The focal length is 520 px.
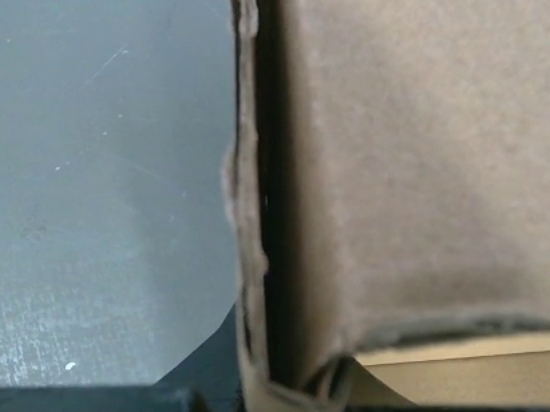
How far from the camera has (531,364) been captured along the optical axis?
19.8 cm

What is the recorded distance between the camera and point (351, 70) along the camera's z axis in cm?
8.0

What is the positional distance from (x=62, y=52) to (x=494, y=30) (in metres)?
0.18

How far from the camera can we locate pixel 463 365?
0.646 feet

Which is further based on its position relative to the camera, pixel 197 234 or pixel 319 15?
pixel 197 234

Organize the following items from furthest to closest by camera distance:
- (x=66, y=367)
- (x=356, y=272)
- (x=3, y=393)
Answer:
(x=66, y=367) → (x=356, y=272) → (x=3, y=393)

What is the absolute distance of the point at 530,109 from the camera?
7.8cm

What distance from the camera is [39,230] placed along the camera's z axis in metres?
0.20

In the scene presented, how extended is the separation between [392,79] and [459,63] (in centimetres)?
1.1

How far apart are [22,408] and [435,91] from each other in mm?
68

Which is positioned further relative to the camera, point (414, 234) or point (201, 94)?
point (201, 94)

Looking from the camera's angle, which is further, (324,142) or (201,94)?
(201,94)

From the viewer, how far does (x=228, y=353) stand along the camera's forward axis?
0.301ft

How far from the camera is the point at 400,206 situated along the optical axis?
0.230ft

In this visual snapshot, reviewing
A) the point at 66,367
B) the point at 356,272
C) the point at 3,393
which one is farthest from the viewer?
the point at 66,367

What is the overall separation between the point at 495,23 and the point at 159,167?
5.87 inches

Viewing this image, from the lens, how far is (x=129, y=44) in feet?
0.69

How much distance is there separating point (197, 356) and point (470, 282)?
0.163 feet

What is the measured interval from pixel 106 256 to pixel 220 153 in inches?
2.40

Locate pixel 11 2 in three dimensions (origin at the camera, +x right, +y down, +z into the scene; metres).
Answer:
(-0.106, -0.082, 0.211)

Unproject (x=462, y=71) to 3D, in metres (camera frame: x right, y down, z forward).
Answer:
(0.029, -0.020, 0.081)

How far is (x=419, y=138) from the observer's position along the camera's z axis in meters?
0.07

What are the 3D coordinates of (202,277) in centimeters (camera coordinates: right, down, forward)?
(-2.9, 2.9, 20.7)
